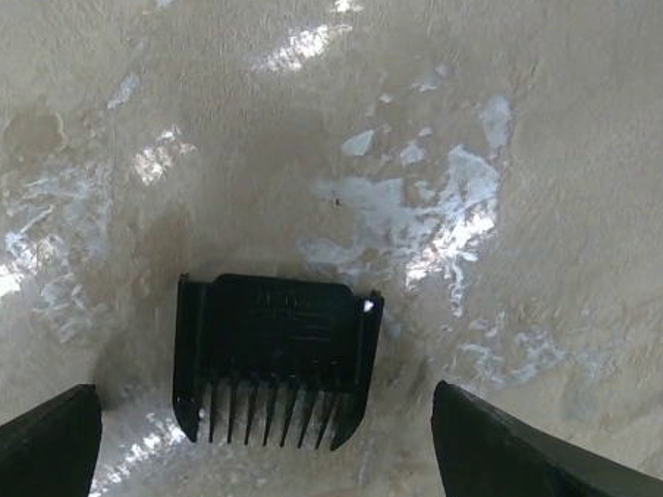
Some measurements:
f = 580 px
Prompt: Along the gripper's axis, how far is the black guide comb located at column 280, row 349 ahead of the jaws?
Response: Roughly 0.6 cm ahead of the tips.

